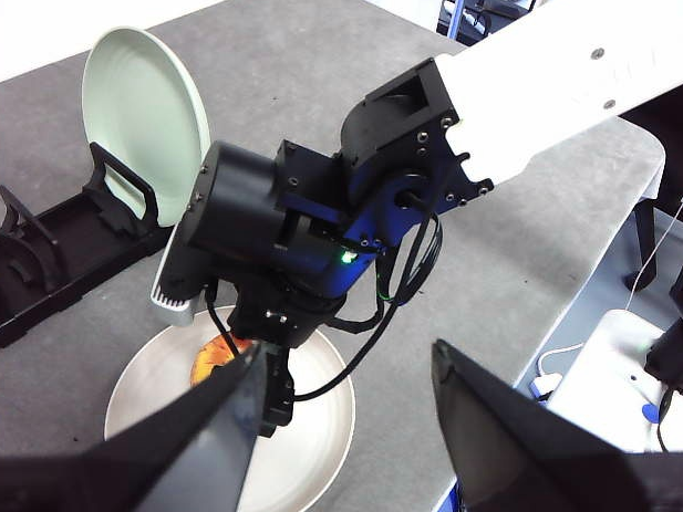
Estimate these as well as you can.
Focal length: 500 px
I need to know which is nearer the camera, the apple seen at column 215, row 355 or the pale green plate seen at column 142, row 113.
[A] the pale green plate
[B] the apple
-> [B]
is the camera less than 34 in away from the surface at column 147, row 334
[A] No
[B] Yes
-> [B]
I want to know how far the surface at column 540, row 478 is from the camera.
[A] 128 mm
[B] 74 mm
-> [B]
